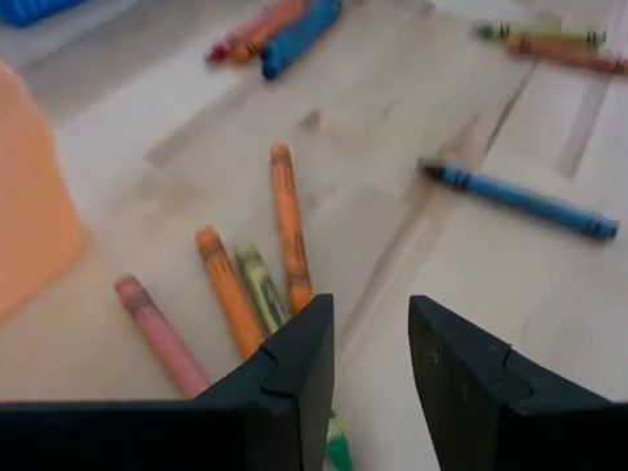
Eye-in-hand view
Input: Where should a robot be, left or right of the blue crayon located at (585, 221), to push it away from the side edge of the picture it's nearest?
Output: Right.
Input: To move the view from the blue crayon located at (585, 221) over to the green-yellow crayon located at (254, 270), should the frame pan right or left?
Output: Left.
